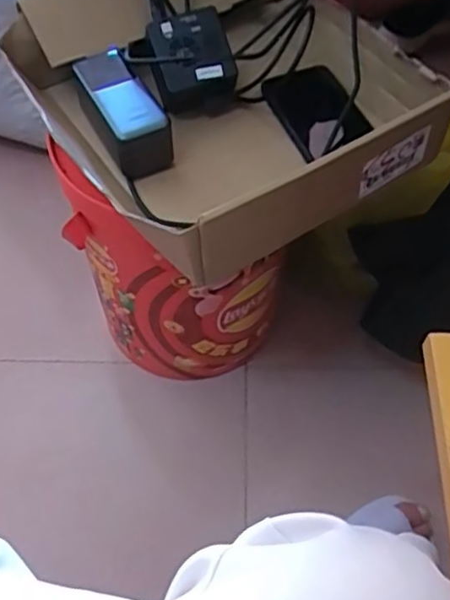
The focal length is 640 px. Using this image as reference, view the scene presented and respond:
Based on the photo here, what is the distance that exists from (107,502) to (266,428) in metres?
0.24

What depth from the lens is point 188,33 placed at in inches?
24.94

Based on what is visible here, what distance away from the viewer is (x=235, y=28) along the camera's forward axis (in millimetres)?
737

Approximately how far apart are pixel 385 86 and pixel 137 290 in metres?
0.34

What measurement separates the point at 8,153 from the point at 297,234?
0.74 metres

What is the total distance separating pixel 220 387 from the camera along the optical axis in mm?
879

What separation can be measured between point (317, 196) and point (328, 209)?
0.03m

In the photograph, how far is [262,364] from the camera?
0.88 m

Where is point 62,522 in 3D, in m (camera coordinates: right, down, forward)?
(-0.223, 0.306, 0.863)

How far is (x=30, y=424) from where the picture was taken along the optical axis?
87.6 centimetres

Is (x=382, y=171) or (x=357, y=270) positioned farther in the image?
(x=357, y=270)

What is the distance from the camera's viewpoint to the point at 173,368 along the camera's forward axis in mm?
858

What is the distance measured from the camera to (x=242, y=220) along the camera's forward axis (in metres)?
0.50

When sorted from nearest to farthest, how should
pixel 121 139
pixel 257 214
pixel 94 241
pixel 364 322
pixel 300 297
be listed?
pixel 257 214 → pixel 121 139 → pixel 94 241 → pixel 364 322 → pixel 300 297

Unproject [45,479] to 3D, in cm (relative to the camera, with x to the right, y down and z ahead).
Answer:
(-24.5, 24.5, 85.6)

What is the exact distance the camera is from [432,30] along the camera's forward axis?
1298 millimetres

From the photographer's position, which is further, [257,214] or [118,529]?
[118,529]

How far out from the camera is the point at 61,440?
883 mm

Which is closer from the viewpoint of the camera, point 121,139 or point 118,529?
point 121,139

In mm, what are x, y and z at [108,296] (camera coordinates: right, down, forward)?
(-141, -4, 765)

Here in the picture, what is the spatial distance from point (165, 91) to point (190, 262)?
218mm

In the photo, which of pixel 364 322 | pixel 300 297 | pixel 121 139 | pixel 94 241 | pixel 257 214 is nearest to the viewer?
pixel 257 214

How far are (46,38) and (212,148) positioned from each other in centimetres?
23.0
